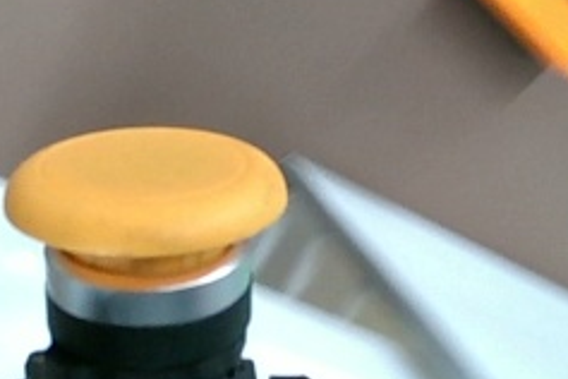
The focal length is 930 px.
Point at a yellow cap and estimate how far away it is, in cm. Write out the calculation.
Location: (123, 197)
Endpoints: (5, 200), (286, 200)
Span in the image = 286 - 5 = 281 px
Actual span ≈ 3.9 cm
Depth = focal length · actual span / span in the image = 930 · 3.9 / 281 = 12.9 cm
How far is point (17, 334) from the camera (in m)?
0.270
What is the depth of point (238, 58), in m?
0.521
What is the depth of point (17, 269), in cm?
27.3
